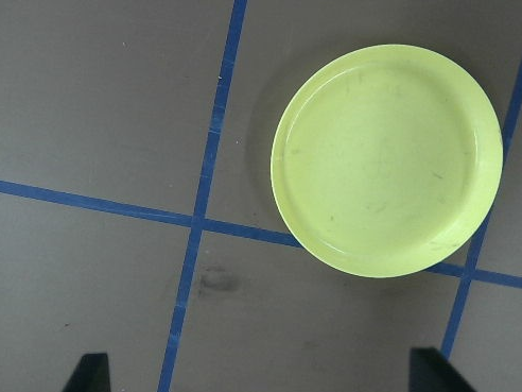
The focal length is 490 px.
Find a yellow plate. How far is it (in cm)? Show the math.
Location: (387, 156)
Edge pixels: (282, 213), (491, 108)
Apparent size = √((491 − 282)² + (213 − 108)²) = 234 px
Real size ≈ 18.4 cm
Distance = focal length × real size ÷ apparent size = 490 × 18.4 ÷ 234 = 38.5 cm
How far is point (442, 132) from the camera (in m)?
0.398
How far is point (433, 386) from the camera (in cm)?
12.8
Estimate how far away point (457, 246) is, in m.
0.401
